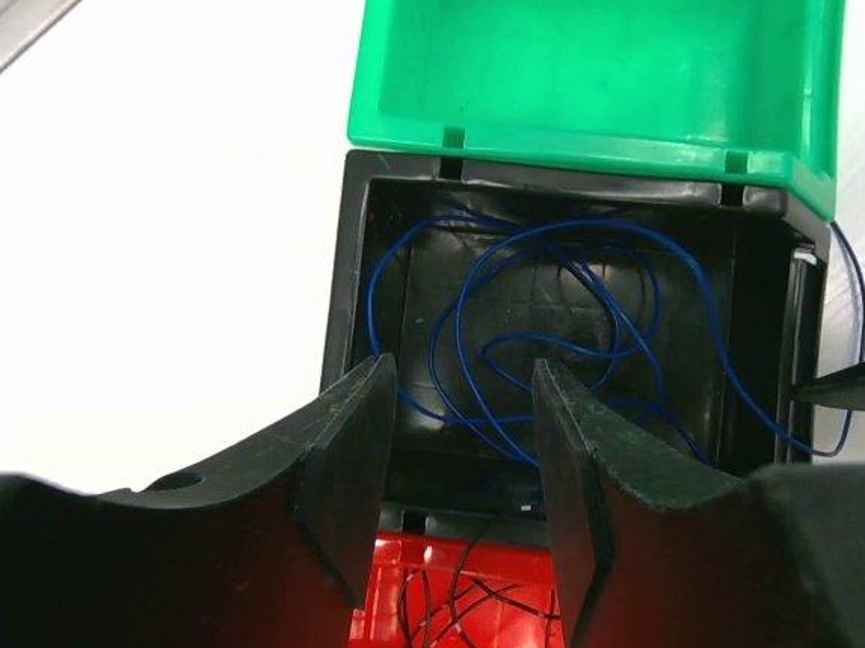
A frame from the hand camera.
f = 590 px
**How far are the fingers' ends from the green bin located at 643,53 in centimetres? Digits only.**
18.8

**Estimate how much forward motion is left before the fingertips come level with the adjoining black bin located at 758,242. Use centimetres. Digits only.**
7.7

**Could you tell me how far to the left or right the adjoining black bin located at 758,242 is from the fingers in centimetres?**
11.0 right

